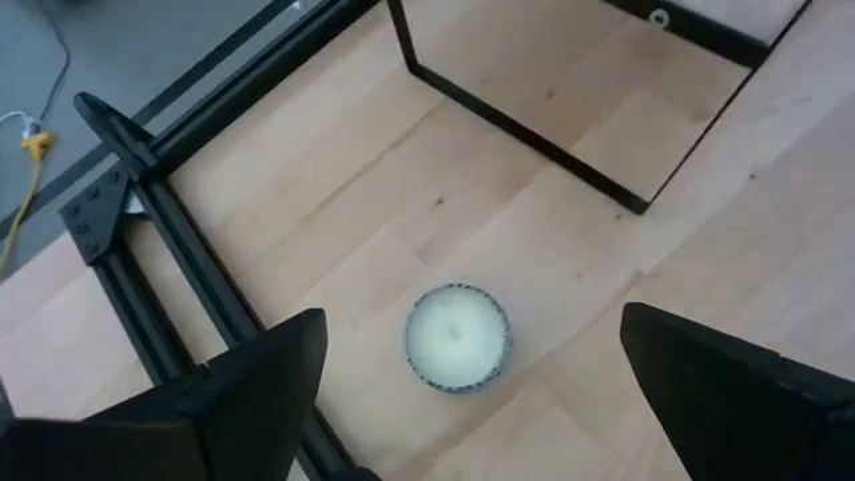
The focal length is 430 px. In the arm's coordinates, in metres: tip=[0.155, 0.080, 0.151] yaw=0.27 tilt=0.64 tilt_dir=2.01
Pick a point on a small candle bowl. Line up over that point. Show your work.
Small candle bowl: pixel (457, 338)
Going straight down, the gripper lands at: (482, 348)
Error right in the image ≈ -0.014 m
Error up in the image ≈ 0.005 m
Image right, in the arm's axes = (cos(yaw), sin(yaw)) = (cos(0.27), sin(0.27)) = (0.964, 0.267)
Image up, in the arm's axes = (-sin(yaw), cos(yaw)) = (-0.267, 0.964)
Move = error right × image right + error up × image up = -0.014 × (0.964, 0.267) + 0.005 × (-0.267, 0.964) = (-0.015, 0.001) m
Target = tip + move = (0.155, 0.080) + (-0.015, 0.001) = (0.140, 0.081) m
Distance to move = √((-0.015)² + 0.001²) = 0.015 m
Already lined up (within 0.02 m)? 0.015 < 0.02, so yes
